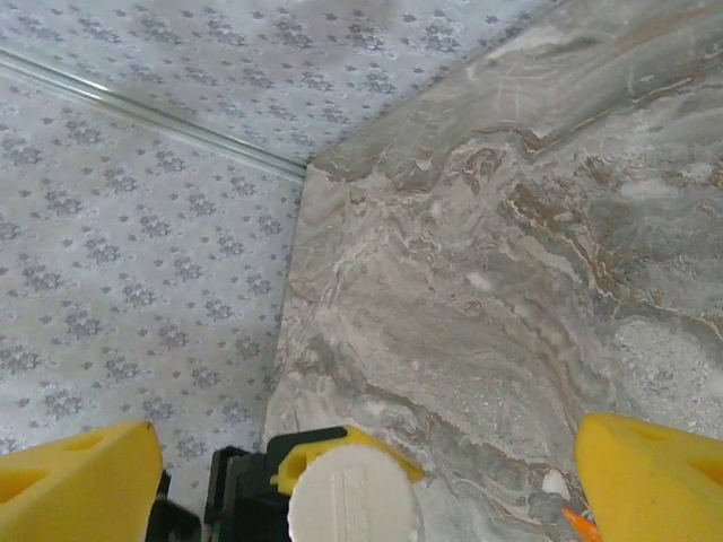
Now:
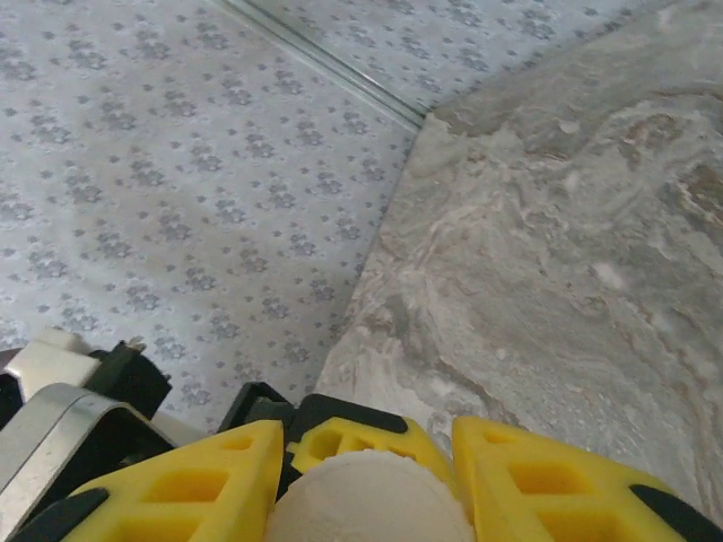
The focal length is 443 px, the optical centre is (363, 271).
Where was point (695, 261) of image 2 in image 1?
[531, 258]
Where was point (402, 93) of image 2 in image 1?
[280, 150]
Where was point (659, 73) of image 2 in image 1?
[477, 116]
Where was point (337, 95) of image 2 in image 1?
[220, 163]
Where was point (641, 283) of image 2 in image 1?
[501, 283]
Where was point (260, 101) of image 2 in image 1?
[146, 183]
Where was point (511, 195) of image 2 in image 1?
[393, 228]
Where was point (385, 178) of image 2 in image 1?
[283, 230]
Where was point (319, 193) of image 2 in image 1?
[223, 257]
